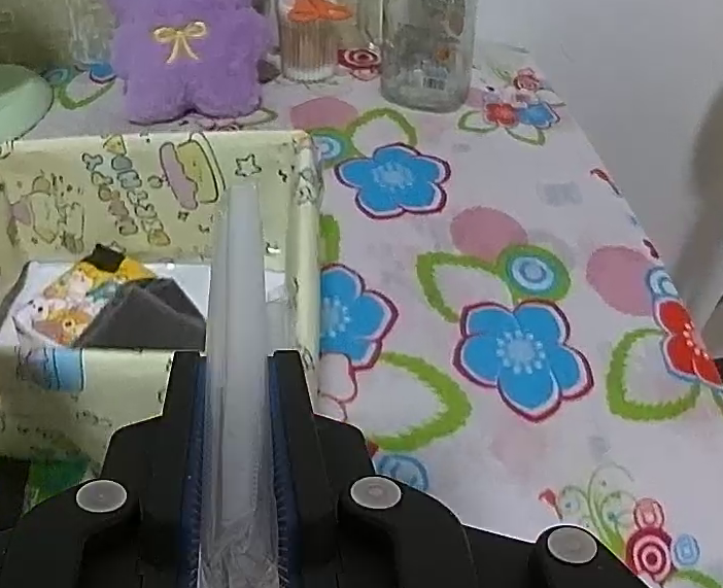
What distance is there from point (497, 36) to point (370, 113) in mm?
215

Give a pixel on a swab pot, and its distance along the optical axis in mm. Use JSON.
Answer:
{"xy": [310, 32], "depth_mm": 524}

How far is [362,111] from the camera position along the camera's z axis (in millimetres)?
522

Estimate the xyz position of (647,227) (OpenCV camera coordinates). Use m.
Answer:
(0.414, -0.082, 0.844)

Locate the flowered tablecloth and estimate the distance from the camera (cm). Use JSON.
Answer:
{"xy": [526, 228], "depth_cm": 42.4}

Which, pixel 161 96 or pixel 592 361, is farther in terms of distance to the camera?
pixel 161 96

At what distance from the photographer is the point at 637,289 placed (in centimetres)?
38.5

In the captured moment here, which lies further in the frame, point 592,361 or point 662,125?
point 662,125

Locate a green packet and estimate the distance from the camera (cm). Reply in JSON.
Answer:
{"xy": [1, 495], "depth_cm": 24.0}

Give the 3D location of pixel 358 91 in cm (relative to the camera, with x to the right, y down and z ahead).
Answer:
(0.1, -18.0, 54.8)

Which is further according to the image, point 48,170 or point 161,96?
point 161,96

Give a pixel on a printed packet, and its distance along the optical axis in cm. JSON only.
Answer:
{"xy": [63, 310], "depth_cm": 30.9}

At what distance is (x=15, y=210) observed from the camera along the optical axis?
0.333 meters

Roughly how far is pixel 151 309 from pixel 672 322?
0.305 metres

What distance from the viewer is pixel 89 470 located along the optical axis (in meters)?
0.259

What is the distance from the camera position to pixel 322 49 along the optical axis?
0.545 m

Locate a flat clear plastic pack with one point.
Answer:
[238, 331]

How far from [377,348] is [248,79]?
10.90 inches

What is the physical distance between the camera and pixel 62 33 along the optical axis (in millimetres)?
565

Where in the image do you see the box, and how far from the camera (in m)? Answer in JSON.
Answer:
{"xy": [310, 228], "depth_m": 0.269}

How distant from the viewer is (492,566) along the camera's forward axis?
76mm

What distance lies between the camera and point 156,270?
36.0 centimetres

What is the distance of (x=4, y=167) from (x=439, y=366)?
0.267 metres
